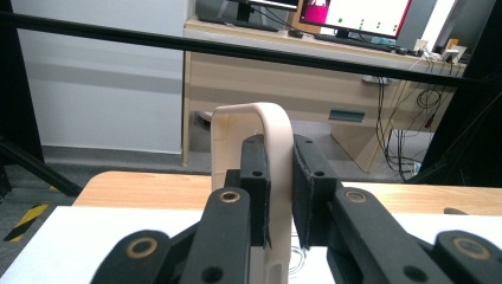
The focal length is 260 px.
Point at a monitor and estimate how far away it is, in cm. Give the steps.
Location: (366, 17)
Edges: (300, 19), (404, 19)
Apparent size = 404 − 300 = 104 px
Actual size ≈ 62.8 cm
Distance from the camera = focal length × actual size ÷ apparent size = 260 × 62.8 ÷ 104 = 157.0 cm
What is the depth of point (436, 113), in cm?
152.0
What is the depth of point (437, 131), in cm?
130.4
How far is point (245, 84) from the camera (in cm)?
131.5
